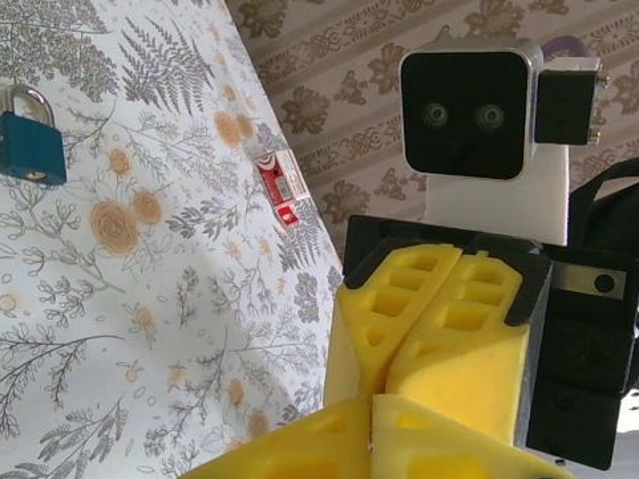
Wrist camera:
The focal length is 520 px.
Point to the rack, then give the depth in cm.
I can't answer that: there isn't a rack in the photo.
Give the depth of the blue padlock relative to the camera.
Approx. 32.1 centimeters
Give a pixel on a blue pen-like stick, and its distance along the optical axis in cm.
This image doesn't seem to have a blue pen-like stick in it.
